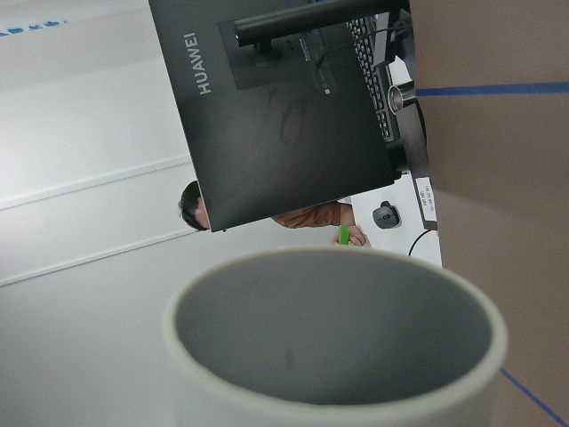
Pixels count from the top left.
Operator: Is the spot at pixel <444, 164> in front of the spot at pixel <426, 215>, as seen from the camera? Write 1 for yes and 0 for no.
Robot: 1
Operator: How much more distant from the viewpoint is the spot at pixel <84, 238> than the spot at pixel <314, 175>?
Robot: 67.4 in
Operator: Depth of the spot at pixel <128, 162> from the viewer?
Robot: 92.5 in
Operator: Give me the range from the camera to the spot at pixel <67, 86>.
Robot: 86.7 in
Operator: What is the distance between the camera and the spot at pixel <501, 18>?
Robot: 16.4 in
